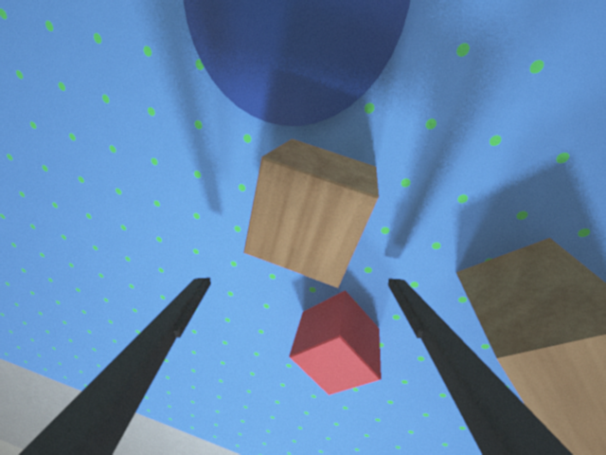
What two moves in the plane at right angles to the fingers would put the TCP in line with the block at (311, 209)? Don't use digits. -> right: zero centimetres / up: five centimetres
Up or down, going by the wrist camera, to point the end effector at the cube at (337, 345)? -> down
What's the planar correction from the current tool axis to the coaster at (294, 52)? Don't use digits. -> left: zero centimetres / up: eleven centimetres
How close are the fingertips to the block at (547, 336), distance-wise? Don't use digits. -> eleven centimetres
